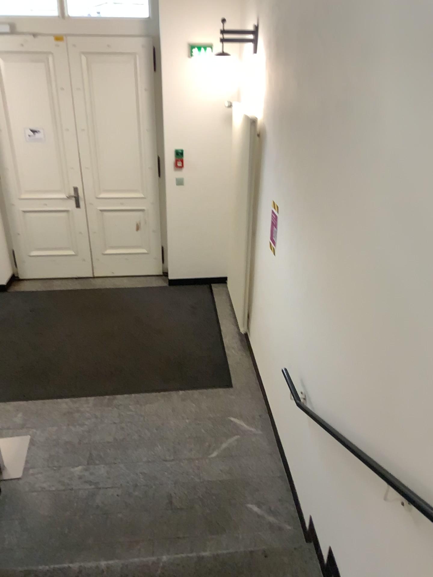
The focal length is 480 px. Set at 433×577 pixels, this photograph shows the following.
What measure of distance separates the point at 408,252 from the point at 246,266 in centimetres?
300

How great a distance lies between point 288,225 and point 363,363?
1405 millimetres

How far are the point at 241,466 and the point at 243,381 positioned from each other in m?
0.95

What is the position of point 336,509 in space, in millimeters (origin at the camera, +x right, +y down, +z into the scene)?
(599, 1130, 2385)

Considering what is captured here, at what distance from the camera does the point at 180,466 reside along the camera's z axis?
339cm

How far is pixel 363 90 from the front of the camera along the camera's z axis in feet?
6.25

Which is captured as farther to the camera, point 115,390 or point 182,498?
point 115,390

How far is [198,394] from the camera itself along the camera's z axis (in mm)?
4098

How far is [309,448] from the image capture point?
9.47ft

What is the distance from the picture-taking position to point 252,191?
13.7 ft

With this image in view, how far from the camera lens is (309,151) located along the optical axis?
269 centimetres

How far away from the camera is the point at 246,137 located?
4172 millimetres

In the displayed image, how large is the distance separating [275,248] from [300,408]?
1181mm

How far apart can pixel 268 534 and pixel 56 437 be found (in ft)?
5.68

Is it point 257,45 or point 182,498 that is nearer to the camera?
point 182,498

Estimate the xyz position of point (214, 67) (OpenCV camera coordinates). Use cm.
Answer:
(-1, -180, 402)

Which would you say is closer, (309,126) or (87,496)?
(309,126)

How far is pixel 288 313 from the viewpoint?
128 inches

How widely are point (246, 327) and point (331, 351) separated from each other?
8.16ft

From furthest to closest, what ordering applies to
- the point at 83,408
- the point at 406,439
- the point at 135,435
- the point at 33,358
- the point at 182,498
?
1. the point at 33,358
2. the point at 83,408
3. the point at 135,435
4. the point at 182,498
5. the point at 406,439

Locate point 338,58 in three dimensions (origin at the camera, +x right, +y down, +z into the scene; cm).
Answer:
(56, -101, 217)

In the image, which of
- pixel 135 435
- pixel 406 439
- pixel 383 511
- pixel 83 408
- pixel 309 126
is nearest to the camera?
pixel 406 439

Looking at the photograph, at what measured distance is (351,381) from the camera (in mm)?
2115
